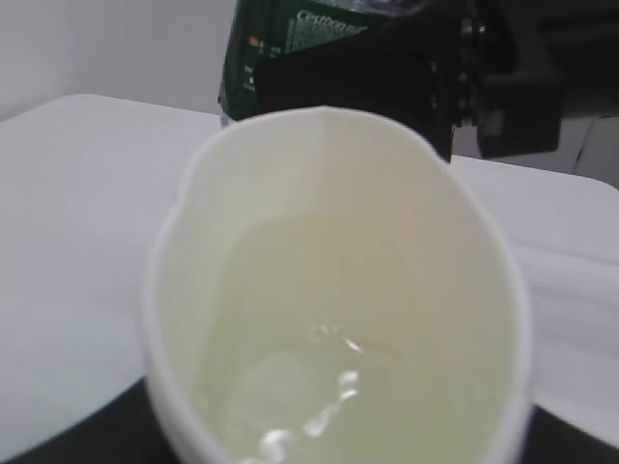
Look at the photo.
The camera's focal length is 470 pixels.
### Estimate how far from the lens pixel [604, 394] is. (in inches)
I'd say 9.1 inches.

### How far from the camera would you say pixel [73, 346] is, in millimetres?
I'd estimate 237 millimetres.

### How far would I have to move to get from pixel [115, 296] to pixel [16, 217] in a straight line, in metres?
Around 0.116 metres.

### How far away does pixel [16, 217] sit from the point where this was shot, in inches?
It's roughly 12.9 inches from the lens.

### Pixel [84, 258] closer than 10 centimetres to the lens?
No

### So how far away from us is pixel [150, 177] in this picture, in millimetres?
Estimated at 392 millimetres.

